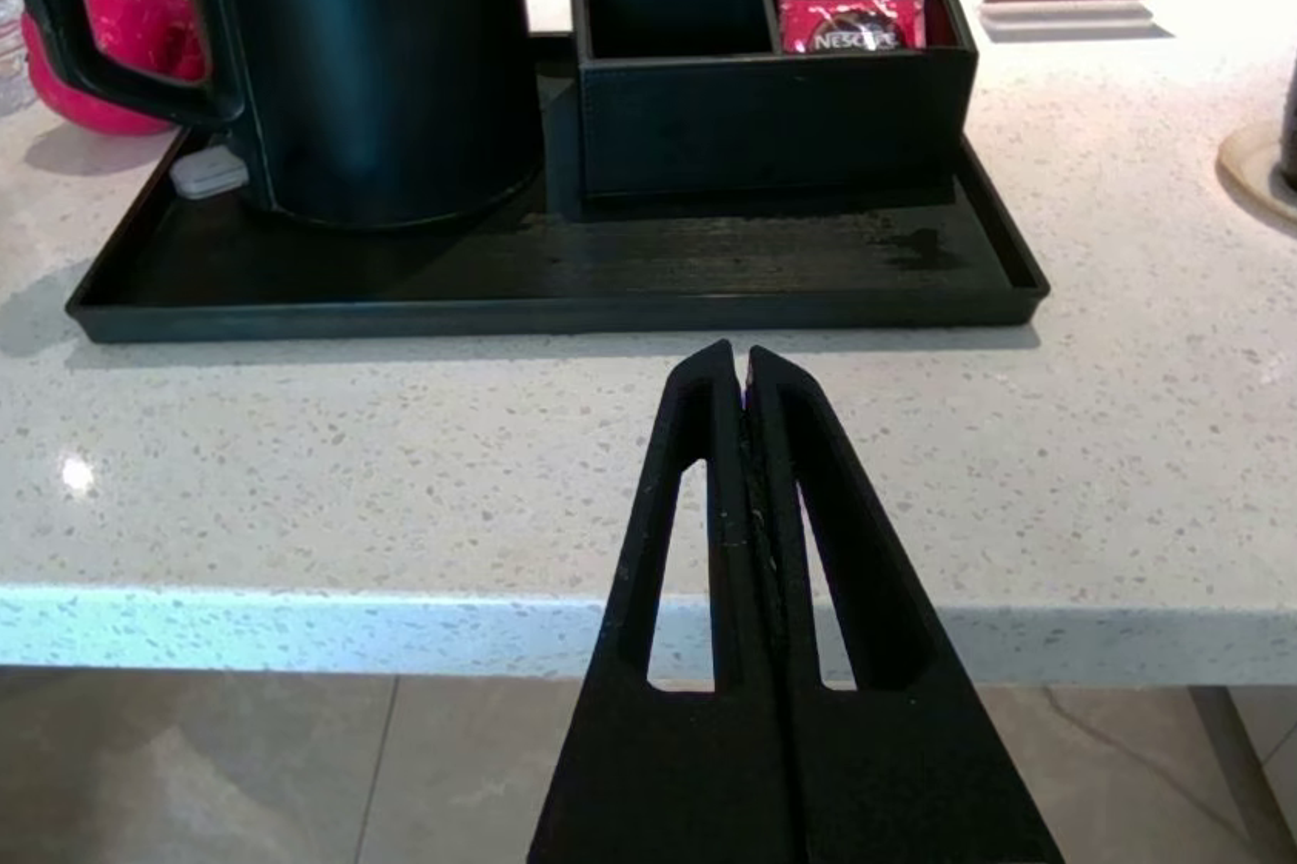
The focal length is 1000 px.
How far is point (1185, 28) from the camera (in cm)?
57.5
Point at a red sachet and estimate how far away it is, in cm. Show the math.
Position in the image: (827, 22)
Opposite edges: (780, 23), (924, 23)
Size in pixels = 924 − 780 = 144 px
Actual size ≈ 6.5 cm
Depth = focal length × actual size / size in pixels = 1000 × 6.5 / 144 = 45.1 cm
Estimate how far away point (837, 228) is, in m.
0.418
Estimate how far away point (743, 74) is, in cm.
40.0
